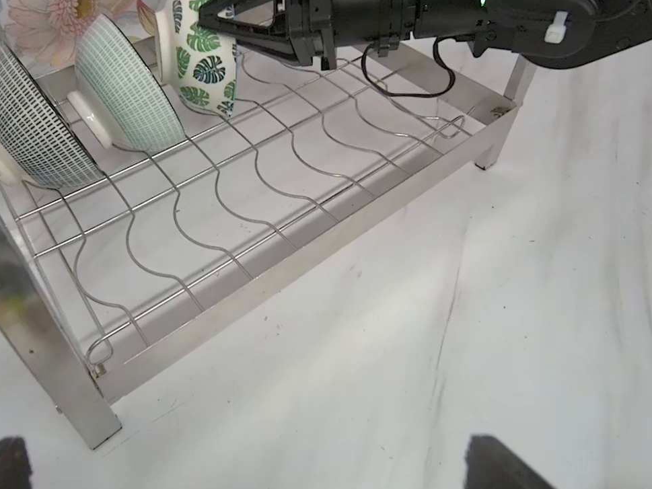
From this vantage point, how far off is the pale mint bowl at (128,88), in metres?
That's 0.300 metres.
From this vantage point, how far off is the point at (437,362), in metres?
That's 0.325 metres.
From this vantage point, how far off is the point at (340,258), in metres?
That's 0.367 metres.
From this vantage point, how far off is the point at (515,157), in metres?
That's 0.459 metres.
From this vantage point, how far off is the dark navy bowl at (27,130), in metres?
That's 0.264 metres.
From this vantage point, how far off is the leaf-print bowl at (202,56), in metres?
That's 0.334 metres.
